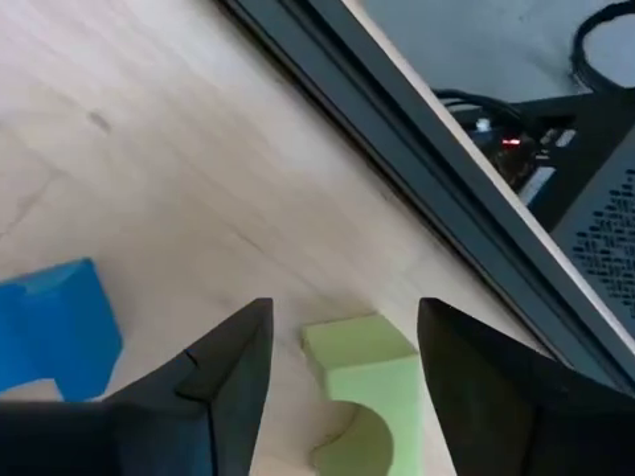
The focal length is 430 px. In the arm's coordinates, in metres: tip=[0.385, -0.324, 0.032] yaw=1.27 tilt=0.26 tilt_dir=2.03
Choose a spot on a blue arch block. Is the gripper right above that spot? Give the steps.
Blue arch block: pixel (9, 335)
Spot straight below the gripper: (318, 279)
Offset right in the image ≈ -0.088 m
Offset up in the image ≈ -0.007 m
Image right, in the arm's axes = (cos(yaw), sin(yaw)) = (cos(1.27), sin(1.27)) = (0.296, 0.955)
Image up, in the arm's axes = (-sin(yaw), cos(yaw)) = (-0.955, 0.296)
Move = offset right × image right + offset up × image up = -0.088 × (0.296, 0.955) + (-0.007) × (-0.955, 0.296) = (-0.019, -0.086) m
Target = tip + move = (0.385, -0.324) + (-0.019, -0.086) = (0.366, -0.410) m
Distance to move = √((-0.019)² + (-0.086)²) = 0.088 m
Lined up (within 0.02 m)? 0.088 ≥ 0.02, so no
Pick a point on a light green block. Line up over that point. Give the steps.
Light green block: pixel (363, 356)
Spot straight below the gripper: (318, 279)
Offset right in the image ≈ 0.008 m
Offset up in the image ≈ -0.017 m
Image right, in the arm's axes = (cos(yaw), sin(yaw)) = (cos(1.27), sin(1.27)) = (0.296, 0.955)
Image up, in the arm's axes = (-sin(yaw), cos(yaw)) = (-0.955, 0.296)
Move = offset right × image right + offset up × image up = 0.008 × (0.296, 0.955) + (-0.017) × (-0.955, 0.296) = (0.019, 0.003) m
Target = tip + move = (0.385, -0.324) + (0.019, 0.003) = (0.404, -0.321) m
Distance to move = √(0.019² + 0.003²) = 0.019 m
Lined up already (within 0.02 m)? 0.019 < 0.02, so yes
